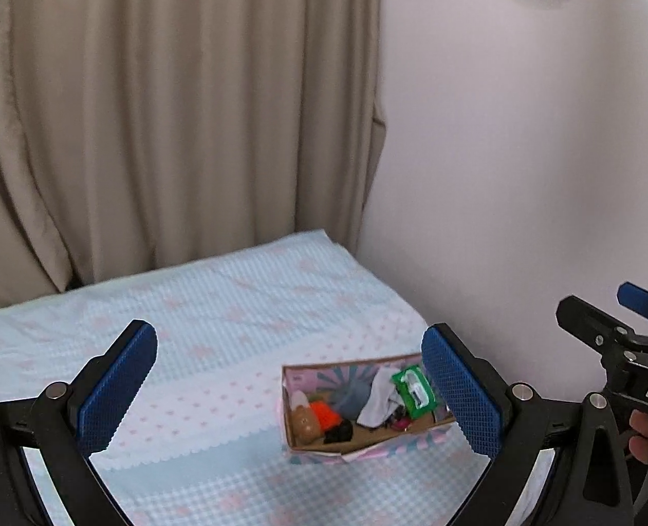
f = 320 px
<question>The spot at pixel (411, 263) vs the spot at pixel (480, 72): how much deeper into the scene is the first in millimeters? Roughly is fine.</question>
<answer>431 mm</answer>
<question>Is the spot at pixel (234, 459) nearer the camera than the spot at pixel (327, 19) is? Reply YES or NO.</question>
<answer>YES</answer>
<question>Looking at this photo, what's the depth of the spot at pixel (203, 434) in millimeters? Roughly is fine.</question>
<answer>522 mm</answer>
